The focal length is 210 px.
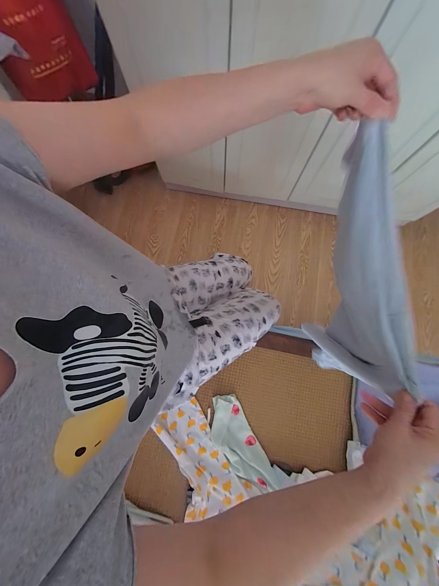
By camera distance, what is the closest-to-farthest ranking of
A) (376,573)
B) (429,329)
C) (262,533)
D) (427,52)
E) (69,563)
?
(69,563) → (262,533) → (376,573) → (427,52) → (429,329)

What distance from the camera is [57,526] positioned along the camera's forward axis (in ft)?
0.533

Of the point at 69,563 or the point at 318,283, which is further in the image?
the point at 318,283

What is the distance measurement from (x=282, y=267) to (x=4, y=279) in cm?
114.5

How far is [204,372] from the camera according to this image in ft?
1.796

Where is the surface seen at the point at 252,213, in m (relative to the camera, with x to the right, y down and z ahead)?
(0.192, -0.466, 1.217)

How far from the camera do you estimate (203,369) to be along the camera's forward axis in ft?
1.768

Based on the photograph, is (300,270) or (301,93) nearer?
(301,93)

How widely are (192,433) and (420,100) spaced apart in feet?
3.878

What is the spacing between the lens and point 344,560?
1.511 feet

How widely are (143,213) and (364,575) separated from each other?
1.531 m

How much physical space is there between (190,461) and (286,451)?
0.903ft

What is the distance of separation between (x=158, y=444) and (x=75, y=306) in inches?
24.43

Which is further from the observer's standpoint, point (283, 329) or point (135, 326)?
point (283, 329)

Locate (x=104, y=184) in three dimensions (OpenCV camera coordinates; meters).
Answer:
(-0.593, -0.555, 1.071)

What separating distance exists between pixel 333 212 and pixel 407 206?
0.331 m

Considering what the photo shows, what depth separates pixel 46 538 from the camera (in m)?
0.155

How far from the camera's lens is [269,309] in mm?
591

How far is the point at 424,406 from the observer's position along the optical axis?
0.910 ft

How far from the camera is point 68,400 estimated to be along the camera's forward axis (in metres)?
0.210

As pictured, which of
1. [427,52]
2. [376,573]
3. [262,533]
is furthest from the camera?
[427,52]

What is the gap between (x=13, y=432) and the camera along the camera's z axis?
0.165 m

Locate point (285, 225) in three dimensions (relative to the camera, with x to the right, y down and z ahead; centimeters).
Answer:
(38.4, -39.5, 121.3)
